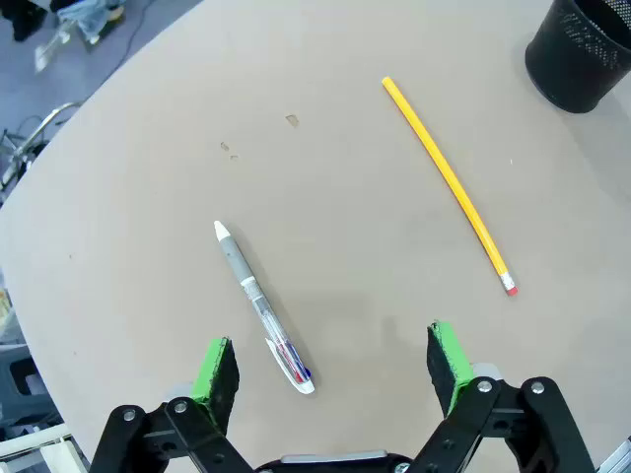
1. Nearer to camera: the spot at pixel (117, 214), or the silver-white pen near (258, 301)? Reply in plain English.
Checking the spot at pixel (117, 214) against the silver-white pen near (258, 301), the one with less depth is the silver-white pen near (258, 301).
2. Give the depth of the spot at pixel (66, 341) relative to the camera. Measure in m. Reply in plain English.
The spot at pixel (66, 341) is at a depth of 0.285 m.
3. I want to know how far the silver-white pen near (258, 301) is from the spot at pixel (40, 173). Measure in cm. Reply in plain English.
The actual distance between the silver-white pen near (258, 301) and the spot at pixel (40, 173) is close to 30.4 cm.
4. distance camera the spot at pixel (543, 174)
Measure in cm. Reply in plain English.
In this image, the depth of the spot at pixel (543, 174) is roughly 23.2 cm.
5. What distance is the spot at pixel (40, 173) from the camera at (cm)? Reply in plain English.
From the viewpoint of this photo, the spot at pixel (40, 173) is 31.6 cm away.
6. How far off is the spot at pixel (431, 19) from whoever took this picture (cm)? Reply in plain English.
The spot at pixel (431, 19) lies at roughly 26.0 cm from the camera.
